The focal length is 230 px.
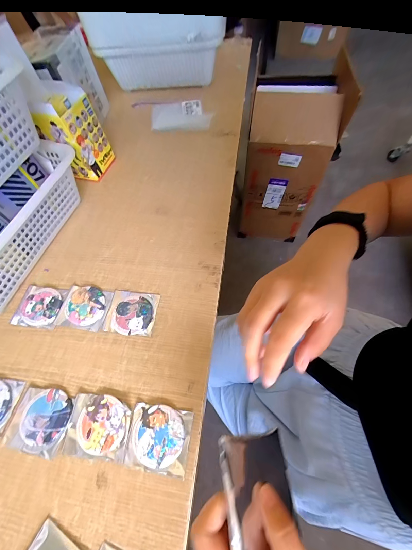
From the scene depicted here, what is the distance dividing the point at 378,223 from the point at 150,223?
14.64 inches

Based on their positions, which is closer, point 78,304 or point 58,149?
point 78,304

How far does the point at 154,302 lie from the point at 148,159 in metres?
0.354

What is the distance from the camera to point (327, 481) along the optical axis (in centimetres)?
31.6

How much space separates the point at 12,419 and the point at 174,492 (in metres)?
0.232

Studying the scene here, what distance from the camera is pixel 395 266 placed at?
1.112 metres

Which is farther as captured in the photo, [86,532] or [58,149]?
[58,149]

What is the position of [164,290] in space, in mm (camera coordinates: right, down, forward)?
(-70, 26, 386)

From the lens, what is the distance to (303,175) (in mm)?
913

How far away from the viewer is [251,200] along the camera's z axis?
41.20 inches

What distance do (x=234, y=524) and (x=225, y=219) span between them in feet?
1.341

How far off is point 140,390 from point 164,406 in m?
0.041

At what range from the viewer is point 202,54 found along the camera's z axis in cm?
58.0

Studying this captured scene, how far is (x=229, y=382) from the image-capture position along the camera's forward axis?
1.503ft

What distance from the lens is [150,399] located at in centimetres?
31.0

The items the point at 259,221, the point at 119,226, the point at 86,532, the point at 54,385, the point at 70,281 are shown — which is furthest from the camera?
the point at 259,221

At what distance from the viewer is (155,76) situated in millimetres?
692

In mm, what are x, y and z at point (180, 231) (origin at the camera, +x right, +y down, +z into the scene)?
(-49, -84, 444)

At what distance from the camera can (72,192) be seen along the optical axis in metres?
0.452

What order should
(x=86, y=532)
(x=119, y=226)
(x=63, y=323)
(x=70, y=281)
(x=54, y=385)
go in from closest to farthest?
(x=86, y=532)
(x=54, y=385)
(x=63, y=323)
(x=70, y=281)
(x=119, y=226)

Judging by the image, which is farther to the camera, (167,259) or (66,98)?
(66,98)

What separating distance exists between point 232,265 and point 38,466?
1179 millimetres

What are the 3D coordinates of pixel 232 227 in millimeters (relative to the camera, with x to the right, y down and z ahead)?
(146, -260, 1262)
